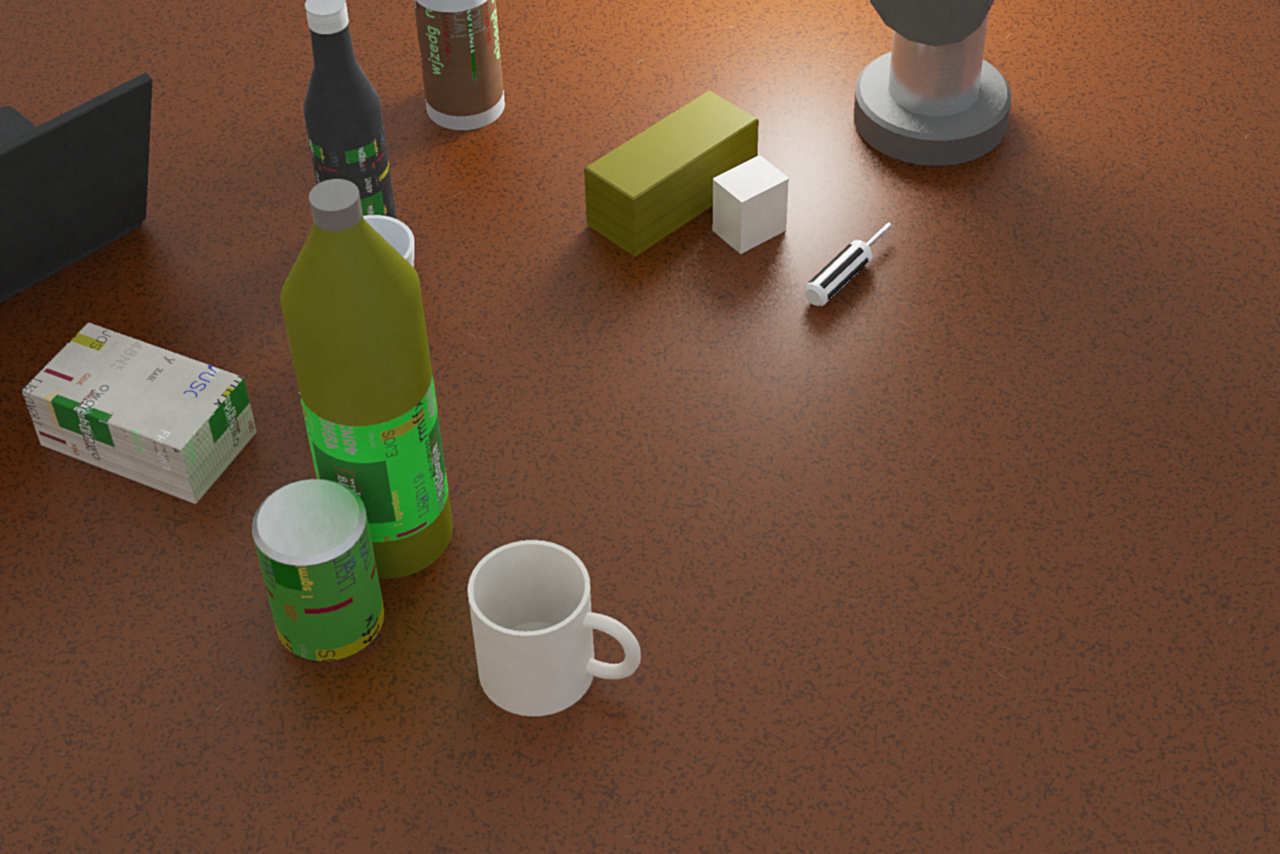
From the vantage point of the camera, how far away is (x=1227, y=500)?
139.7cm

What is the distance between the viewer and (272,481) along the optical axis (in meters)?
1.427

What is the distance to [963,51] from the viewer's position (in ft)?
5.289

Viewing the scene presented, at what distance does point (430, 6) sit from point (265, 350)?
33.1 centimetres

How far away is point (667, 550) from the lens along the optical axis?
1.375m

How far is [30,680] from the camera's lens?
1306mm

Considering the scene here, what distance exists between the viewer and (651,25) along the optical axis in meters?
1.816

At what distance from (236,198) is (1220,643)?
88.1cm

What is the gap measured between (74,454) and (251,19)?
0.567 metres

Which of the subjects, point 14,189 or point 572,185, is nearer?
point 14,189

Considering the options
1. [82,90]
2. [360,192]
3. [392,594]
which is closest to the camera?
[392,594]

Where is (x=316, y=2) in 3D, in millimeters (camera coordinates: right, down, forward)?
(-242, -317, 1447)

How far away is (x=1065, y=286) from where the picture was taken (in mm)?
1557

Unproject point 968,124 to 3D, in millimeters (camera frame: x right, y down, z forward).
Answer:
(279, -257, 1648)

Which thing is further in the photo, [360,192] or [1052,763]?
[360,192]

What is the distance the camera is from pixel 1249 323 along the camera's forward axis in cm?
152.3

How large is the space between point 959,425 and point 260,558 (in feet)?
1.743

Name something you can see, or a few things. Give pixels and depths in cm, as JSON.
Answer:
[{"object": "screwdriver", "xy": [840, 270], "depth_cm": 154.3}]
